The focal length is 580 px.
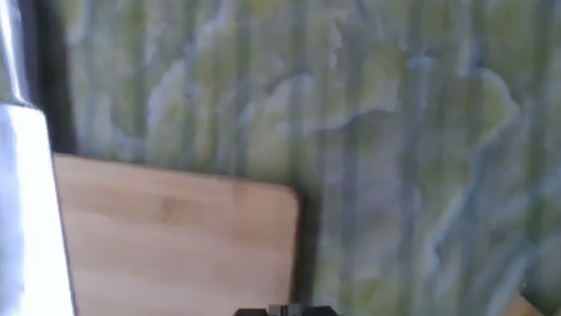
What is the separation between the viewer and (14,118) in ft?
1.473

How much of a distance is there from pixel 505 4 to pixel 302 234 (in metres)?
0.188

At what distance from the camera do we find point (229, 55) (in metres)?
0.397

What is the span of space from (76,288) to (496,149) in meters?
0.309

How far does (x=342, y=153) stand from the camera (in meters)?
0.374

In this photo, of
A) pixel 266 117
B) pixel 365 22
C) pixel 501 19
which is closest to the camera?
pixel 501 19

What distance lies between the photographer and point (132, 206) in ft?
1.359

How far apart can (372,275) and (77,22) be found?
28.3 centimetres

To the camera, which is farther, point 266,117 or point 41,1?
point 41,1

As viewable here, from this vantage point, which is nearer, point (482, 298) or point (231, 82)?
point (482, 298)

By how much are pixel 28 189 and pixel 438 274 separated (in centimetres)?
30.2

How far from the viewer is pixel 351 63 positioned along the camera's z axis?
1.209 ft

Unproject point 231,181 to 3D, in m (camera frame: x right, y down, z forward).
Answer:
(-0.033, 0.016, 0.390)

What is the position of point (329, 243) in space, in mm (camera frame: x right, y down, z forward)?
(32, 56, 380)

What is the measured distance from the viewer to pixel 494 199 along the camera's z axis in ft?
1.123

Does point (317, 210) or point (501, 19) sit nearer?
point (501, 19)

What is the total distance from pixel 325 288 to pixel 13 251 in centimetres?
24.2

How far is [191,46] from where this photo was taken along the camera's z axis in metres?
0.407

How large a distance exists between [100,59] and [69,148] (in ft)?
0.236

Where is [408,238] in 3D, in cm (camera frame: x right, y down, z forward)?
(8.0, 5.0, 36.2)

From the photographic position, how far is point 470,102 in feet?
1.129

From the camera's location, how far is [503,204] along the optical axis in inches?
13.41

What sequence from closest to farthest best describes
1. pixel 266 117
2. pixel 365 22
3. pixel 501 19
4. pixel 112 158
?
pixel 501 19 → pixel 365 22 → pixel 266 117 → pixel 112 158
